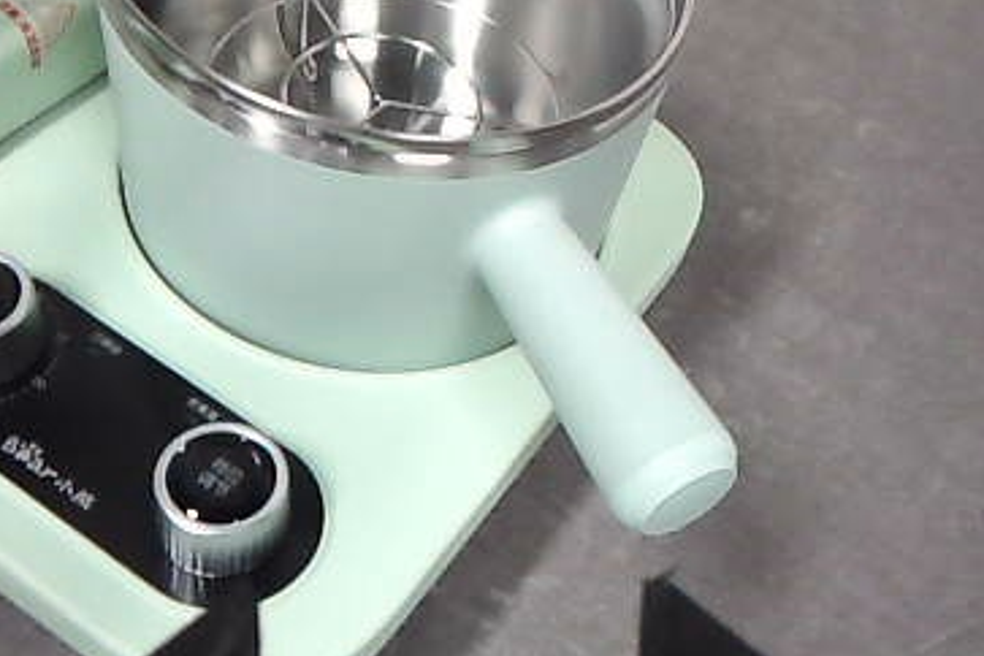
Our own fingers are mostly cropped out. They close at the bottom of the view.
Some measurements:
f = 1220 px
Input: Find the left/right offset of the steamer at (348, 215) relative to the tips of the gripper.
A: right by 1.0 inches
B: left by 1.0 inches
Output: B
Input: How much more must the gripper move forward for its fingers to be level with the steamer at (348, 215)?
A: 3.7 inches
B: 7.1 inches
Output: B
